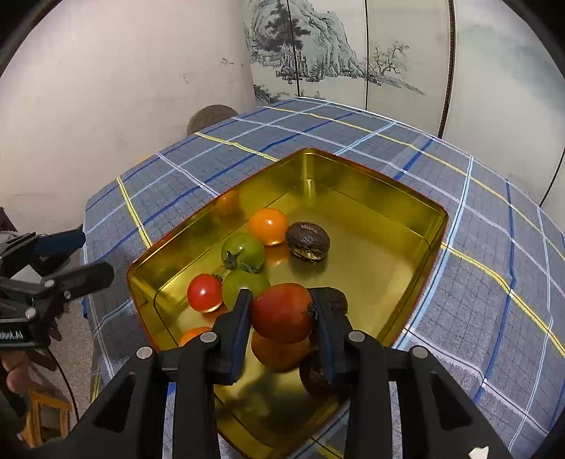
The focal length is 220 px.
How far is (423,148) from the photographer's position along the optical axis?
1.085ft

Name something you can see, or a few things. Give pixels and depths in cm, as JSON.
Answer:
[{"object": "red tomato", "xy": [280, 313], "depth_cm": 9.9}]

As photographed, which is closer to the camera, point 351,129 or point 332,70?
point 351,129

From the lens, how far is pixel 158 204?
28.2cm

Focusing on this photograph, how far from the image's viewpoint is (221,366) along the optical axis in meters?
0.07

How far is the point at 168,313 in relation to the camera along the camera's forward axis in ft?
0.56

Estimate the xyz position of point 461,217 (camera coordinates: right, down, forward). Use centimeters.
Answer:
(23.5, -2.9, 20.9)

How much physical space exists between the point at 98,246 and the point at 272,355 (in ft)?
0.98

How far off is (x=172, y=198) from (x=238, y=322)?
258mm

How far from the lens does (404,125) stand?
0.41 m

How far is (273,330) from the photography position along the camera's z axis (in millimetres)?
99

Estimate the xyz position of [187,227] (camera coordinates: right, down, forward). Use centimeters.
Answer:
(-8.2, -1.1, 17.7)

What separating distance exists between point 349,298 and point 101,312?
0.26 meters

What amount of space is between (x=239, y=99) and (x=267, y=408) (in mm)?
1891

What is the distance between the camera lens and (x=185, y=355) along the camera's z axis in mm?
65

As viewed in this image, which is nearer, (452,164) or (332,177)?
(332,177)

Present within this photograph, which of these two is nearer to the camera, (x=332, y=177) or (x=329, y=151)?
(x=332, y=177)

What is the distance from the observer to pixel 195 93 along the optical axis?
1245mm
